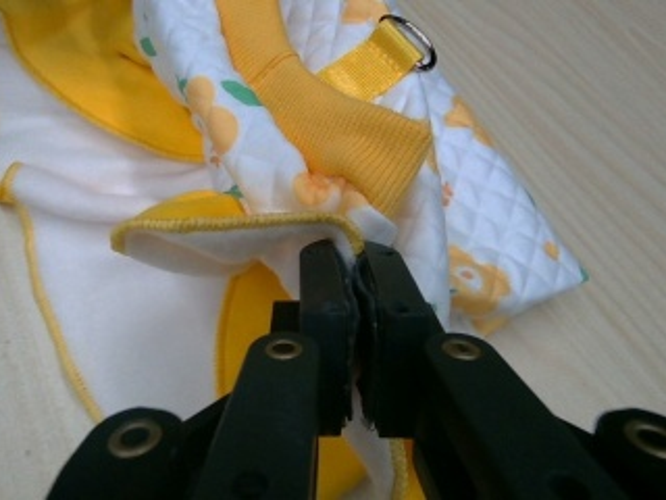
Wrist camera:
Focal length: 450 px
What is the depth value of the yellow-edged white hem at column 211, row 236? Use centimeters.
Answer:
Somewhere near 9.3 centimeters.
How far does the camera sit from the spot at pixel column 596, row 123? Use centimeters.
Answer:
22.5 centimeters, roughly.
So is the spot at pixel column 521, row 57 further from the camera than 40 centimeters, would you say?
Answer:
no
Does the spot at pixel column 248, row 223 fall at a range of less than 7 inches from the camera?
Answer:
yes
